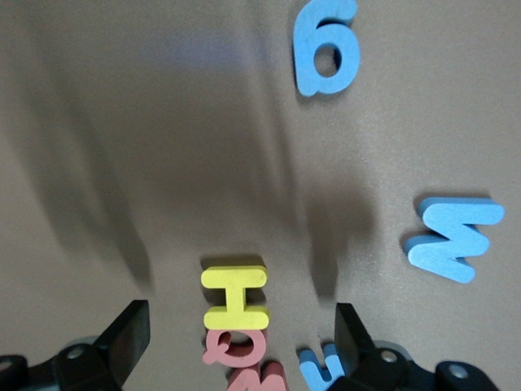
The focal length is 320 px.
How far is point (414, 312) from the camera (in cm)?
15.6
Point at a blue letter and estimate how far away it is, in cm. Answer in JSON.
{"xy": [449, 216], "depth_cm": 13.1}
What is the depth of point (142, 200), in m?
0.148
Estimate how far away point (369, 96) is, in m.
0.125
